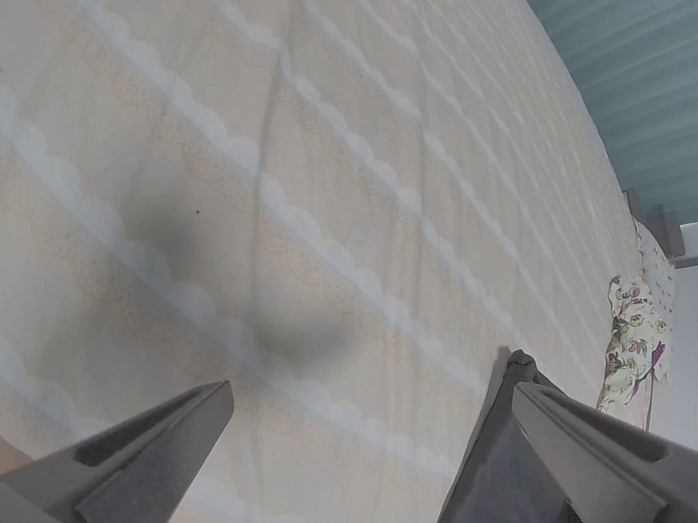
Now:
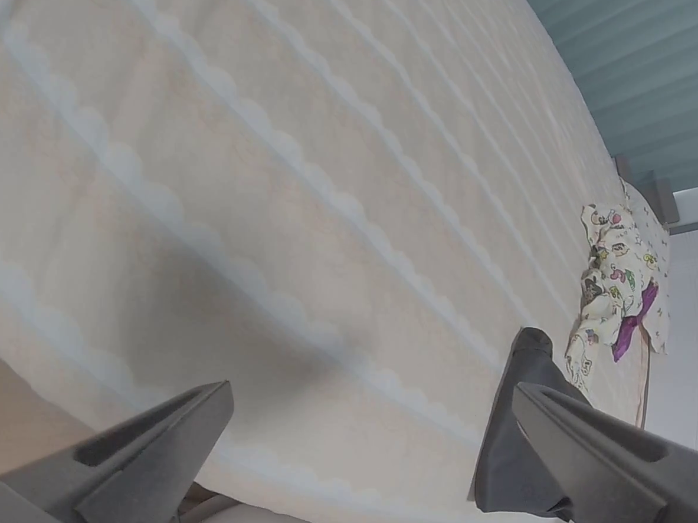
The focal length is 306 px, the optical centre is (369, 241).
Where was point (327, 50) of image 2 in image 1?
[482, 275]
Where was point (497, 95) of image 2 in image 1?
[561, 224]
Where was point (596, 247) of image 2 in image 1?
[618, 319]
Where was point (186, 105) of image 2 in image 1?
[425, 385]
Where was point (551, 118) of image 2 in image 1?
[589, 209]
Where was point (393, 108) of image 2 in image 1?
[516, 303]
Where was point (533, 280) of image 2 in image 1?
[578, 380]
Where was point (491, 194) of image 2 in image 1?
[560, 331]
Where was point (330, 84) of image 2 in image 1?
[487, 311]
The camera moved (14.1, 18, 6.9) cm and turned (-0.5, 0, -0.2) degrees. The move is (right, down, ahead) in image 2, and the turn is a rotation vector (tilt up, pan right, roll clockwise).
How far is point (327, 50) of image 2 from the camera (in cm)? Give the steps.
In image 1: (482, 275)
Lens distortion: too large to triangulate
Estimated depth ≈ 21.4 cm
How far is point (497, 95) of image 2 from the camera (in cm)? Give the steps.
In image 1: (561, 224)
Lens distortion: too large to triangulate
Estimated depth ≈ 39.9 cm
